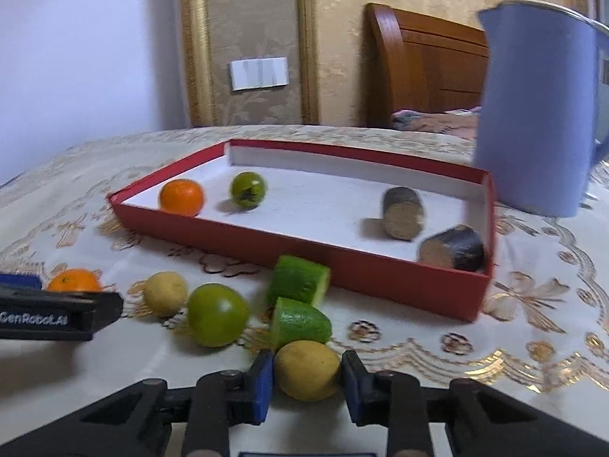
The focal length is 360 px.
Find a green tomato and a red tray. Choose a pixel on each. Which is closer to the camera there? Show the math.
Green tomato: pixel (247, 189), depth ≈ 31.1 cm
Red tray: pixel (393, 283), depth ≈ 20.3 cm
Comparison: 20.3 < 31.1
Closer to the camera: red tray
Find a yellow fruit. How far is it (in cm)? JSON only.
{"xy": [165, 293], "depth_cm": 20.1}
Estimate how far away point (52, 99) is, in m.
0.726
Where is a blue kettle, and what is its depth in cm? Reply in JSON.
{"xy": [540, 108], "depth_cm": 27.3}
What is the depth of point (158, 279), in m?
0.205
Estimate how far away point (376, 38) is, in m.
1.010
